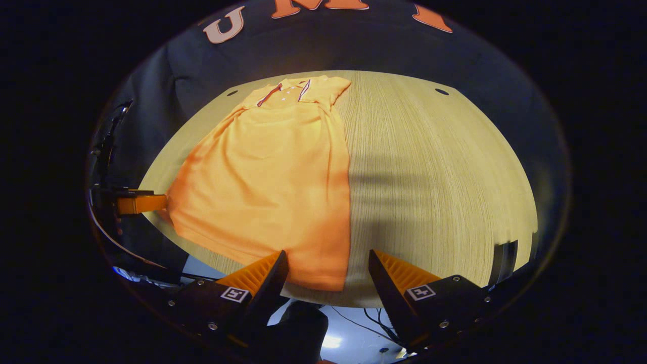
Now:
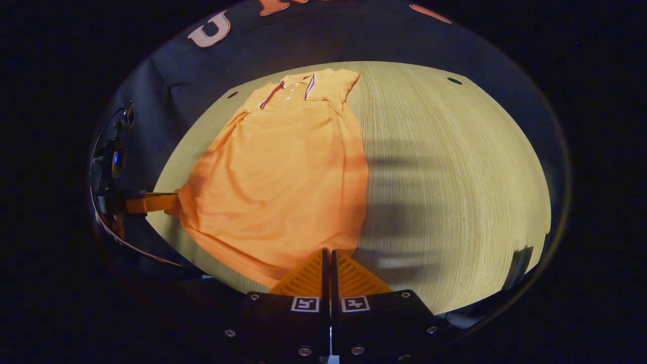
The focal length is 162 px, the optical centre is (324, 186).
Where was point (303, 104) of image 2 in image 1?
[296, 104]
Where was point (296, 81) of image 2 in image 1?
[293, 85]
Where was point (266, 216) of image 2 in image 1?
[252, 194]
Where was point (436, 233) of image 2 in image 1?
[407, 214]
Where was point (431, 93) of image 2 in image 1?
[415, 101]
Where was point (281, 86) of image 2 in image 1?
[278, 88]
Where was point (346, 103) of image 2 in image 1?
[334, 106]
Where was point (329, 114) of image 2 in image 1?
[319, 113]
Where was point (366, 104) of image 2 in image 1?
[352, 108]
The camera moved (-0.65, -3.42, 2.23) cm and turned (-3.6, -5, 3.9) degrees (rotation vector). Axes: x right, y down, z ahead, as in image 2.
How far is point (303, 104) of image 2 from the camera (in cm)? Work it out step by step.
In image 1: (296, 104)
Lens distortion: too large to triangulate
Depth ≈ 28.0 cm
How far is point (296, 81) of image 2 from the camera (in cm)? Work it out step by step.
In image 1: (293, 85)
Lens distortion: too large to triangulate
Depth ≈ 35.3 cm
